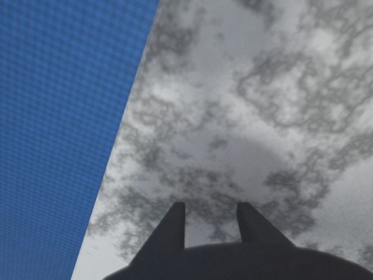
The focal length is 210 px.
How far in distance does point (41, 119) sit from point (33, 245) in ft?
3.371

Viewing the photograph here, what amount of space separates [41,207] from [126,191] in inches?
59.04

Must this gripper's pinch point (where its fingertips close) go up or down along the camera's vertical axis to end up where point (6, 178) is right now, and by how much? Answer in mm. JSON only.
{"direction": "down", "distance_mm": 190}

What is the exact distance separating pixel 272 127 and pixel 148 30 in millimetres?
816

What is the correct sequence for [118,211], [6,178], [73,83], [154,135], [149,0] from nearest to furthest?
1. [154,135]
2. [118,211]
3. [149,0]
4. [73,83]
5. [6,178]

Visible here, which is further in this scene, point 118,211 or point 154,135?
point 118,211

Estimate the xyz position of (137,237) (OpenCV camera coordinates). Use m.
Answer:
(-0.028, 0.057, 0.120)

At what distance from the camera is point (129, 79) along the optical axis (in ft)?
2.823

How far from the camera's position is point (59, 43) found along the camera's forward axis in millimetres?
827

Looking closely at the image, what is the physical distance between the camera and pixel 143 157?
9.5 cm

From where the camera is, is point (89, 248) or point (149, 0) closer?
point (89, 248)

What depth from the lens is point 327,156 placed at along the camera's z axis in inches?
3.34

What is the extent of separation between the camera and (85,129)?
991 mm

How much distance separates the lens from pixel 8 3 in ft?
2.565

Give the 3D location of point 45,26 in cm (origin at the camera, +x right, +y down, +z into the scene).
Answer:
(-54.6, -44.0, 80.3)

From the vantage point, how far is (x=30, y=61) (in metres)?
0.872

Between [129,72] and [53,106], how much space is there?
411mm

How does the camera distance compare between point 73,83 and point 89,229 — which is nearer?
point 89,229

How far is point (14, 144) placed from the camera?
107.7cm

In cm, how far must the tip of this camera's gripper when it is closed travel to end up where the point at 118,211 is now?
5.1

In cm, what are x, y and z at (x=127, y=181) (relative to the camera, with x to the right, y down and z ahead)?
(-2.9, 2.1, 10.2)

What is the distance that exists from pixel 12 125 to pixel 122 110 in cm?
58.7

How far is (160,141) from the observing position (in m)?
0.090

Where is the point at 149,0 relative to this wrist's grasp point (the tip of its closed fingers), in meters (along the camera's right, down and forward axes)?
(-0.144, -0.521, 0.629)

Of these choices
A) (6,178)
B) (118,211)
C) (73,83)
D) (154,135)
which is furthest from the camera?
(6,178)

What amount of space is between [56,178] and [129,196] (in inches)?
49.93
